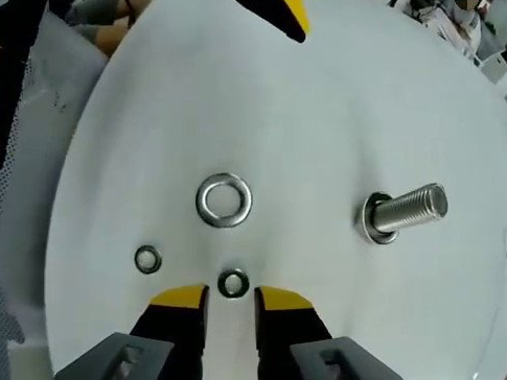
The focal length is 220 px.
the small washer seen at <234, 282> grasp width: 2 centimeters
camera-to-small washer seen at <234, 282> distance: 13 centimeters
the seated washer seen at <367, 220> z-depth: 12 centimeters
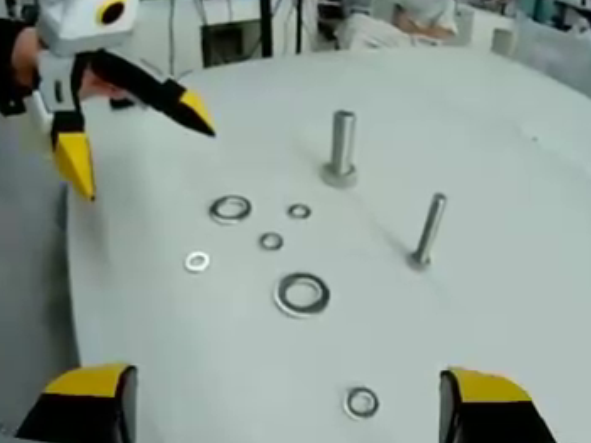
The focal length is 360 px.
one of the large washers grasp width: 4 centimeters
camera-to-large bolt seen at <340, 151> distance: 30 centimeters
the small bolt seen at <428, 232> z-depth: 22 centimeters
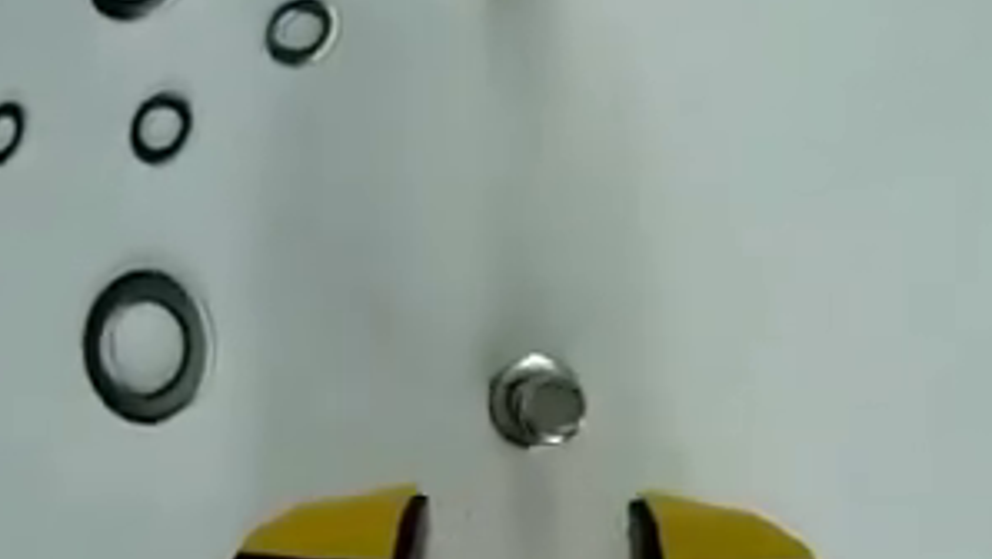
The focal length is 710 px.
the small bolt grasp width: 2 centimeters
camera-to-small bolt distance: 14 centimeters
